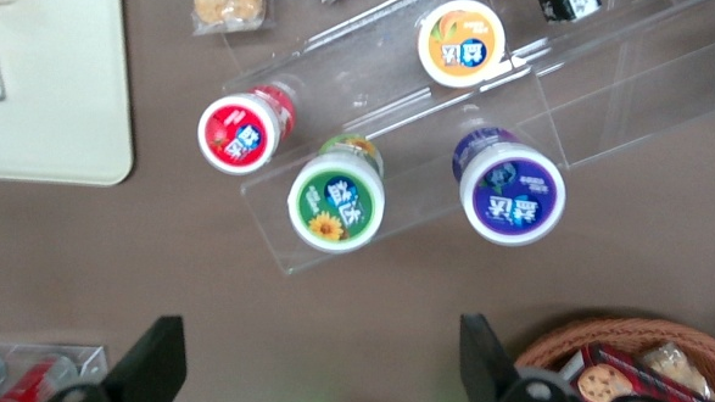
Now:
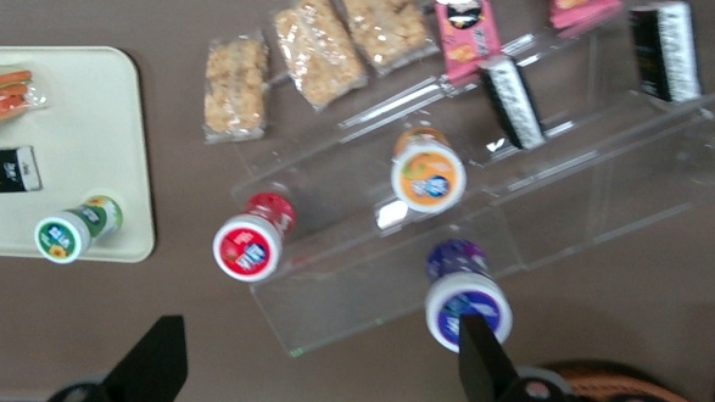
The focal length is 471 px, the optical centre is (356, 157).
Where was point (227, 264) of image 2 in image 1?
[213, 152]
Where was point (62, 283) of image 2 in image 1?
[27, 210]
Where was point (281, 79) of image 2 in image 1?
out of view
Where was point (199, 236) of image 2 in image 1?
[184, 158]
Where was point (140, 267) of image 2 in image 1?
[115, 192]
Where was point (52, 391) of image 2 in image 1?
[15, 335]
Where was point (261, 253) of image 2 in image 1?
[255, 138]
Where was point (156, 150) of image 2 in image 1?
[137, 55]
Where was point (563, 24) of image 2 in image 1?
out of view
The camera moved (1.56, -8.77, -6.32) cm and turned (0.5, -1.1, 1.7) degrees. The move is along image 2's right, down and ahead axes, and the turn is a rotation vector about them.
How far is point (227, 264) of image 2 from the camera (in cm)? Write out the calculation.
In image 1: (213, 152)
Lens distortion: small
Corrected for the turn = (213, 152) rotated by (-0.5, 1.1, -1.7) degrees = (223, 160)
Parallax in y = 160 - 264 = -104 px
Pixels from centre = 160 - 157 = 3 px
Depth = (focal length * move down - pixels from centre * move ahead) / parallax = (471 * (-8.77) - 3 * (-6.32)) / (-104) = (-4130.67 - (-18.96)) / (-104) = -4111.71 / (-104) = 39.5 cm
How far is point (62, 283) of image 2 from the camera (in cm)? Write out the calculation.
In image 1: (27, 210)
Lens distortion: small
Corrected for the turn = (27, 210) rotated by (-0.5, 1.1, -1.7) degrees = (42, 223)
Parallax in y = 223 - 283 = -60 px
Pixels from centre = 223 - 157 = 66 px
Depth = (focal length * move down - pixels from centre * move ahead) / parallax = (471 * (-8.77) - 66 * (-6.32)) / (-60) = (-4130.67 - (-417.12)) / (-60) = -3713.55 / (-60) = 61.9 cm
